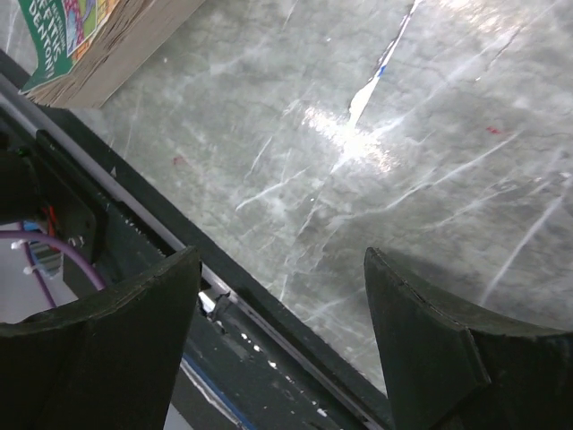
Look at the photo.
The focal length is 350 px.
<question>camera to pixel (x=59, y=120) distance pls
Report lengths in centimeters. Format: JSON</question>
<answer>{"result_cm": 29.5}</answer>
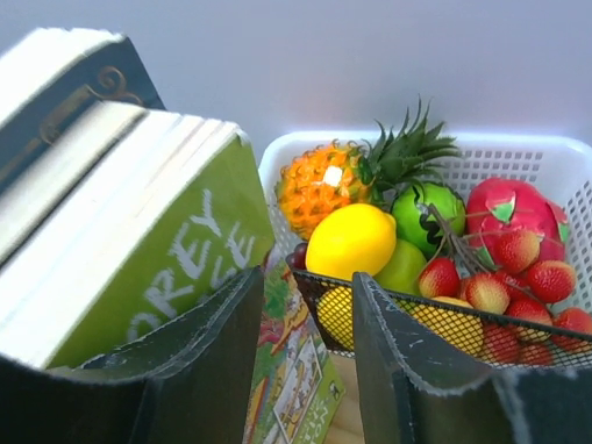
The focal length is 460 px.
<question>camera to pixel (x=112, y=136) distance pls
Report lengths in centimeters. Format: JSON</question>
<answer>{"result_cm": 12.0}</answer>
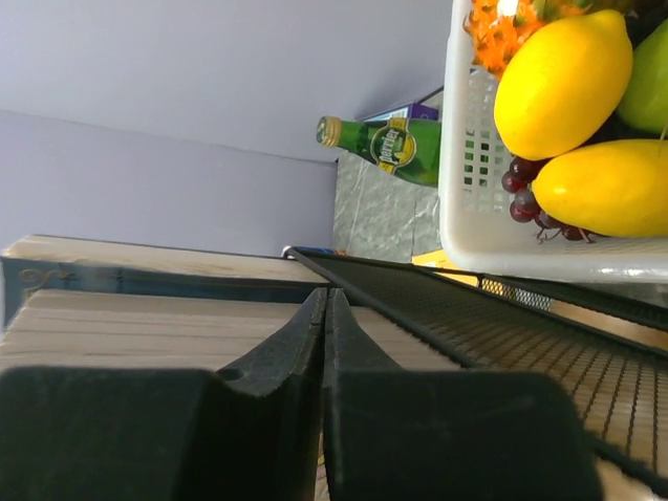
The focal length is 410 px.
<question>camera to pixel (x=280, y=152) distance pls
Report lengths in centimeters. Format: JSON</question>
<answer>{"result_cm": 80.6}</answer>
